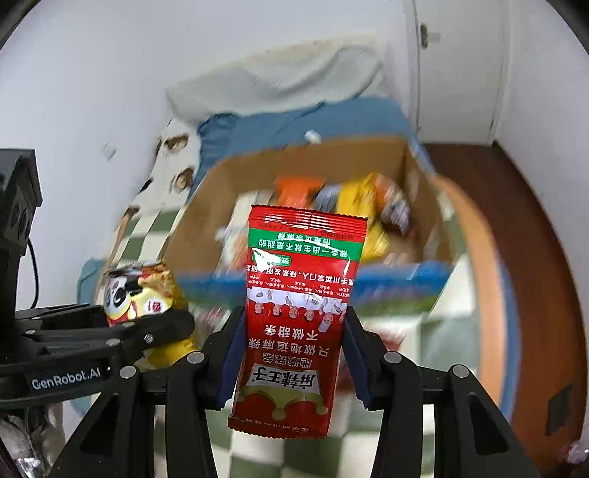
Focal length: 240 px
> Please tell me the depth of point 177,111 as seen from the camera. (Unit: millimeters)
Roughly 1487 millimetres.
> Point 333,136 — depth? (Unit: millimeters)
Roughly 1146 millimetres.
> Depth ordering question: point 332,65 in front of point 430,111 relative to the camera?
Yep.
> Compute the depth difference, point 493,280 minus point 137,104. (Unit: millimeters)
Roughly -869 millimetres.
